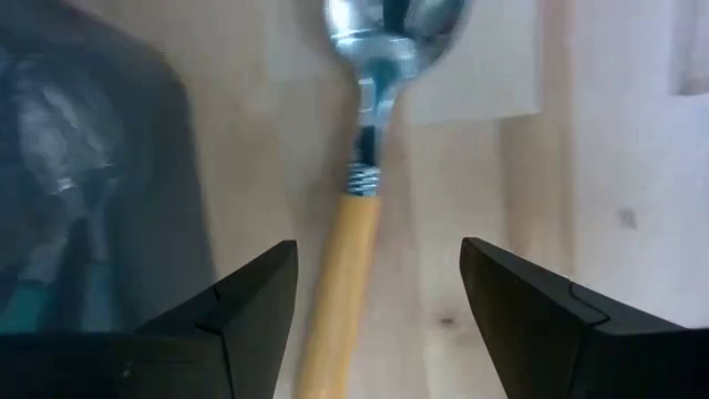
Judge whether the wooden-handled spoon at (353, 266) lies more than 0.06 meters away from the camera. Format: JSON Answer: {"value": true}
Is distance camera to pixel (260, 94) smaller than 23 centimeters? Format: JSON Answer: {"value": true}
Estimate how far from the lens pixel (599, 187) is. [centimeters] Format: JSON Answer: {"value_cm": 12.0}
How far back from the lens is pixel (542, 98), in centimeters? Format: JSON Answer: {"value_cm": 11.3}
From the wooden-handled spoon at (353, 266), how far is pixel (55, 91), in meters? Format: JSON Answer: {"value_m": 0.106}
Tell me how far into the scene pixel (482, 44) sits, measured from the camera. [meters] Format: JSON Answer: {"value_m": 0.110}
